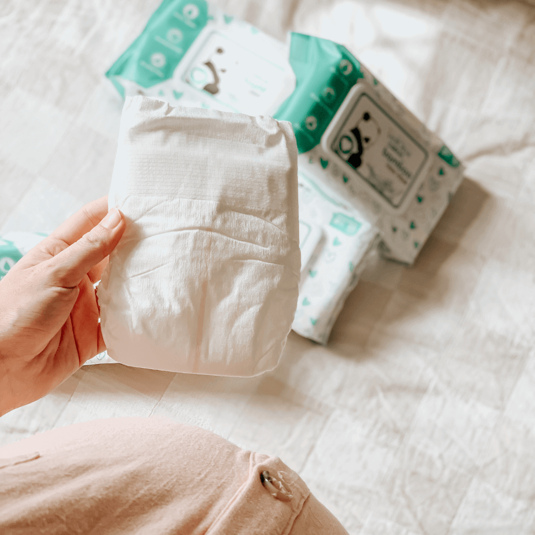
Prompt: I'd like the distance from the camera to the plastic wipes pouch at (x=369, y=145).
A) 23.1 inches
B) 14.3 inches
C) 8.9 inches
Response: A

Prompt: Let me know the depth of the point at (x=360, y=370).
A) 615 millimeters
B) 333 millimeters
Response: A

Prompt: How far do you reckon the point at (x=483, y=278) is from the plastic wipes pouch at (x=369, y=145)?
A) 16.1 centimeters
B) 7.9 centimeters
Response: A

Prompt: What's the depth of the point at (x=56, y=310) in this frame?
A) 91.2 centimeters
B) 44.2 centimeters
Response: B

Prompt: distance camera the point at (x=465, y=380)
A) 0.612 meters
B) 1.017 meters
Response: A

